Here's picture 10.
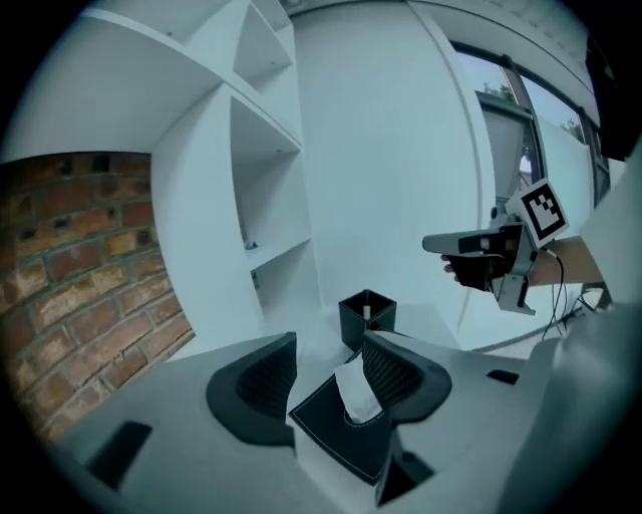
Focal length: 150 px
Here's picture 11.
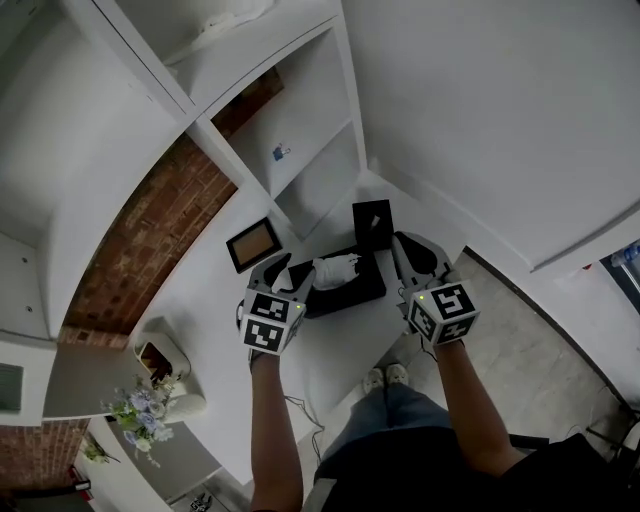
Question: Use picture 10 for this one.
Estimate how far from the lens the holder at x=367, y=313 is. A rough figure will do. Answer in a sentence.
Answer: It's 309 mm away.

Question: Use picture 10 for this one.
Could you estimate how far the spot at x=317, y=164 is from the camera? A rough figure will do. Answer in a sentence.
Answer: I'd say 652 mm.

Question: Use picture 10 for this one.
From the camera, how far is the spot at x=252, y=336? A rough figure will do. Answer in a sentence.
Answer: The spot at x=252, y=336 sits about 207 mm away.

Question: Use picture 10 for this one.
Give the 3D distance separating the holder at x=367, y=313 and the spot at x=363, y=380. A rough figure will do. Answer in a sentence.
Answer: That's roughly 174 mm.

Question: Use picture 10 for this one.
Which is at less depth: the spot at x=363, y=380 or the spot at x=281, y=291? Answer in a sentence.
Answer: The spot at x=363, y=380 is nearer the lens.

